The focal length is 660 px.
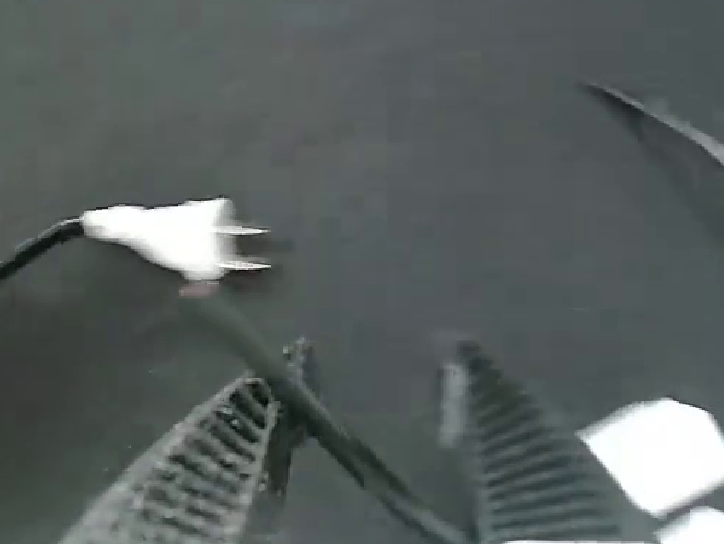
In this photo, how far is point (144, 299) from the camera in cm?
21.7

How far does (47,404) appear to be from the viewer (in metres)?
0.21

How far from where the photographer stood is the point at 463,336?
21.8 cm

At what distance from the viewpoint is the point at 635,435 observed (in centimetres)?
20.8

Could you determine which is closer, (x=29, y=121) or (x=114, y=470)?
(x=114, y=470)

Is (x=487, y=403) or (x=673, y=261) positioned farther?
(x=673, y=261)

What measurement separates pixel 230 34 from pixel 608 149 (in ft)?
0.47

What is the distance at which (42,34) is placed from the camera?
24.4 centimetres

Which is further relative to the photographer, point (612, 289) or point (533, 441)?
point (612, 289)

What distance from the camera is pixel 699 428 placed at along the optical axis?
210 mm

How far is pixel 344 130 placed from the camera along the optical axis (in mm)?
237

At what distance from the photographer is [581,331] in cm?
22.0

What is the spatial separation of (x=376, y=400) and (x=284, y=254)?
57 mm

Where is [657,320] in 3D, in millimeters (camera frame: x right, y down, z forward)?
(100, 16, 222)

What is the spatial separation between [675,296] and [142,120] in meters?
0.20

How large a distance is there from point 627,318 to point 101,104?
0.20 meters

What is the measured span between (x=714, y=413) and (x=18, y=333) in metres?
0.23

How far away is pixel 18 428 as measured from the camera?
0.673 feet

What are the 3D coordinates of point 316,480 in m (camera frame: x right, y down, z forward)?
(-0.014, 0.064, 0.204)

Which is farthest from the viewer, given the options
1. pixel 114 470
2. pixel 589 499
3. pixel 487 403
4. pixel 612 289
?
pixel 612 289

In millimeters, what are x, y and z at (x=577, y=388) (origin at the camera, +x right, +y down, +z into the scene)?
(70, 38, 215)

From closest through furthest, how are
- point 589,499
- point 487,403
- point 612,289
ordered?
point 589,499 < point 487,403 < point 612,289

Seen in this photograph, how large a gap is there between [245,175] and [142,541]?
163mm
